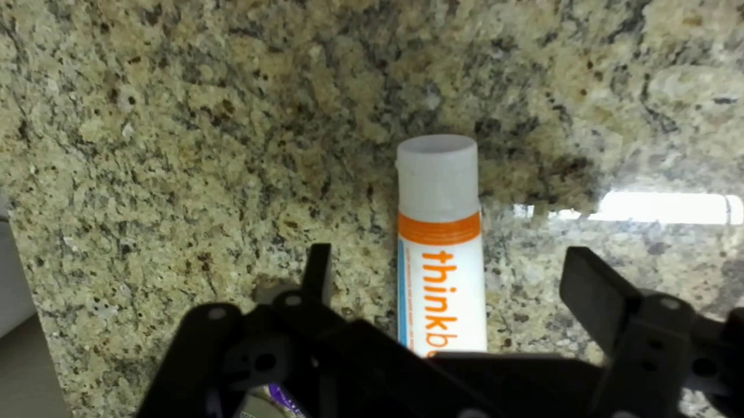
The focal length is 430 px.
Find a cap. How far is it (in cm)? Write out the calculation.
Position in the image: (437, 157)
Edges: (398, 180), (477, 176)
Size in pixels = sqrt((477 - 398)**2 + (180 - 176)**2) = 79 px
True size ~ 3.3 cm
Depth = focal length * true size / size in pixels = 430 * 3.3 / 79 = 18.0 cm
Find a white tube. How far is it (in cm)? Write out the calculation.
Position in the image: (440, 244)
Edges: (398, 246), (481, 243)
Size in pixels = sqrt((481 - 398)**2 + (246 - 243)**2) = 83 px
True size ~ 3.7 cm
Depth = focal length * true size / size in pixels = 430 * 3.7 / 83 = 19.2 cm
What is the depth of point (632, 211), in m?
0.187
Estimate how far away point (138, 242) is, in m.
0.263
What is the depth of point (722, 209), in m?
0.178
